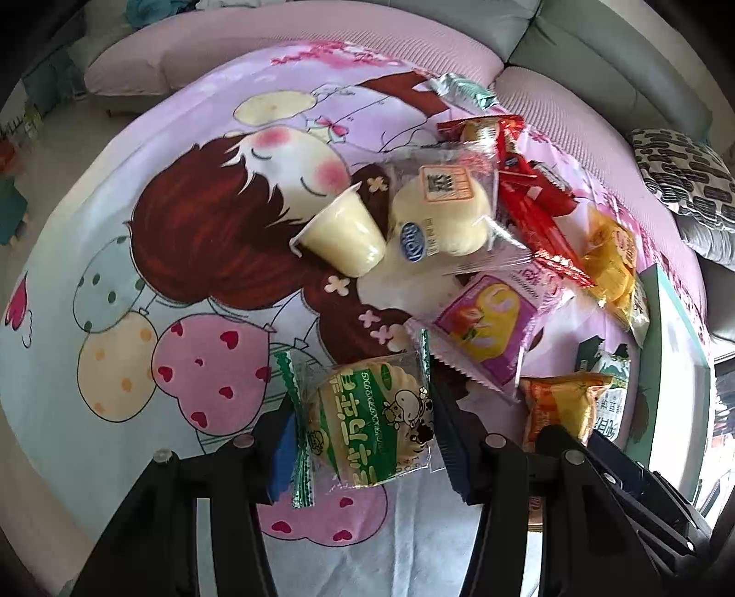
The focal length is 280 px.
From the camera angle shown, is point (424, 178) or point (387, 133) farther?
point (387, 133)

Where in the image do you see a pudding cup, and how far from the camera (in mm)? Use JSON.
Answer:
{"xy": [342, 234], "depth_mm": 129}

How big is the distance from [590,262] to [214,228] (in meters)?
0.26

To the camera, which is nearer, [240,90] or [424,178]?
[424,178]

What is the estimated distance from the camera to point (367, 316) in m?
0.15

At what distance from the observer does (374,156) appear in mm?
176

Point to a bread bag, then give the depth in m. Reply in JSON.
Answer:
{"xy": [441, 211], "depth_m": 0.125}

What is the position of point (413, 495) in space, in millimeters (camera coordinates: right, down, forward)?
(23, 90, 119)

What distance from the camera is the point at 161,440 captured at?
102 millimetres

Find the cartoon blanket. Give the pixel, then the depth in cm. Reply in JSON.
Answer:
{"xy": [152, 257], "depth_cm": 12.3}

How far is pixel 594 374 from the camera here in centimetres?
11.6

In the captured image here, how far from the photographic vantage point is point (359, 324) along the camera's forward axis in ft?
0.47

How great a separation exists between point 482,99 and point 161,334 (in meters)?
0.34

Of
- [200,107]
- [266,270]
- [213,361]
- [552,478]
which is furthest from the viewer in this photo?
[200,107]

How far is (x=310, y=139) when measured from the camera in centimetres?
16.7

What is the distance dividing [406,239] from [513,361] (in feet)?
0.26

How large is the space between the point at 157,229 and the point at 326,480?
0.546 ft

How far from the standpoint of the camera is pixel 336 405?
0.328 feet

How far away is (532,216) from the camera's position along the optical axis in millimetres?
163

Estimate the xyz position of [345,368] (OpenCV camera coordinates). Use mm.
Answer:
(-8, 20, 107)
